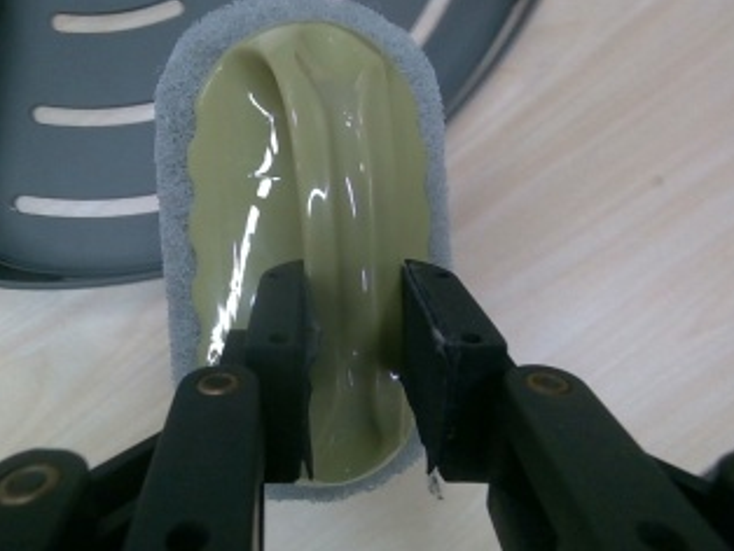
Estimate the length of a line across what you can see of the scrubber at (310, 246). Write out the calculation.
Actual size ≈ 7.2 cm
Opposite edges: (164, 253), (444, 241)
Apparent size = √((444 − 164)² + (253 − 241)²) = 280 px
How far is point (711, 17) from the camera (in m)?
0.250
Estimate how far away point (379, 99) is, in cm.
10.7
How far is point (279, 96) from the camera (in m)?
0.106
